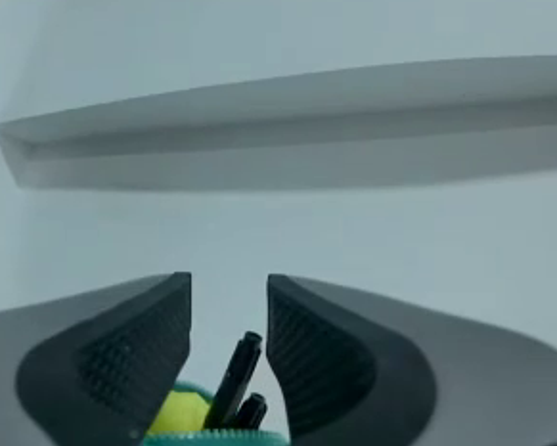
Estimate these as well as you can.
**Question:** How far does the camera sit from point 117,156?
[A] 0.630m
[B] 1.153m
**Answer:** [A] 0.630m

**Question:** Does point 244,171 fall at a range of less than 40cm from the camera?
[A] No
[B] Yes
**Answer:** [A] No

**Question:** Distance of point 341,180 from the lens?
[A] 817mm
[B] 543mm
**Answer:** [B] 543mm

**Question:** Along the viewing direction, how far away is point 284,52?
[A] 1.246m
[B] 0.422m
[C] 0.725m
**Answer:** [B] 0.422m

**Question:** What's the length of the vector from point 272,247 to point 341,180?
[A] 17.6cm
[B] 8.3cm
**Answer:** [A] 17.6cm

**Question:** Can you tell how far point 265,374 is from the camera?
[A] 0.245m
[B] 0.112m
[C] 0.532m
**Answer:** [C] 0.532m

